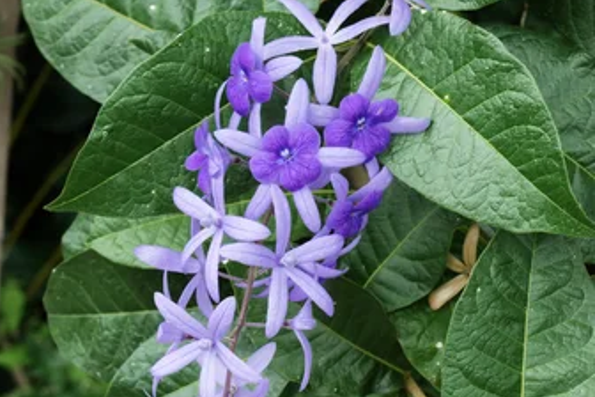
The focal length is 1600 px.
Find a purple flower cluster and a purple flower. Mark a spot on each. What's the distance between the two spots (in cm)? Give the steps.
Purple flower cluster: pixel (270, 257), depth: about 48.1 cm
Purple flower: pixel (289, 160), depth: about 47.6 cm
Difference in the image plane: about 2.9 cm
Depth difference = 48.1 - 47.6 = 0.5 cm
Total distance = sqrt(difference in the image plane^2 + depth difference^2) = sqrt(2.9^2 + 0.5^2) = 2.9 cm
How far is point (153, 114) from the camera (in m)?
0.494
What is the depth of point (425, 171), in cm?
49.7
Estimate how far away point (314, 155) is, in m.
0.475
